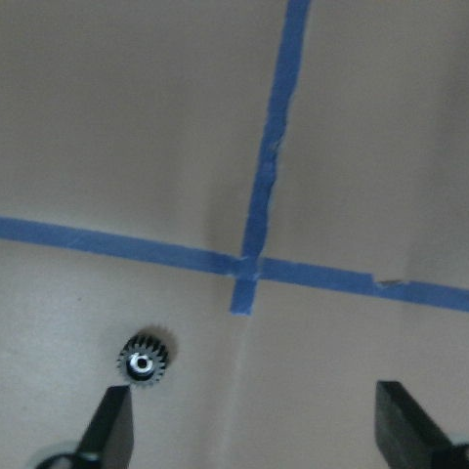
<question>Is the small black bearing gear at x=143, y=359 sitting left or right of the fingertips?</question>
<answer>left</answer>
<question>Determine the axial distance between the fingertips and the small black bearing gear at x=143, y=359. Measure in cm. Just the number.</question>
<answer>4.3</answer>
